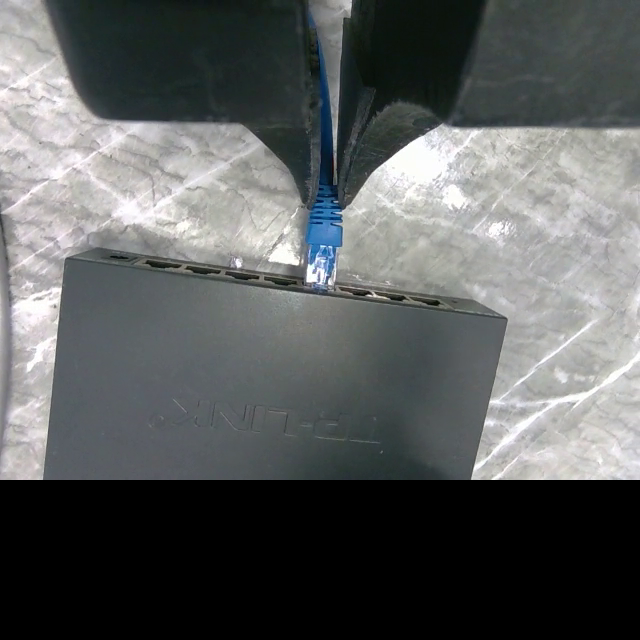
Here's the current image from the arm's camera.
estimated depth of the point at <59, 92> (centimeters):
14
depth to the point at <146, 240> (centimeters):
15
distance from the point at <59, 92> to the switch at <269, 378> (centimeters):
13
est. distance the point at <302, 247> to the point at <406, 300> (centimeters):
5
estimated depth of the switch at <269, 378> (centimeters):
15
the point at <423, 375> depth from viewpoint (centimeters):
15
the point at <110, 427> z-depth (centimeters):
15
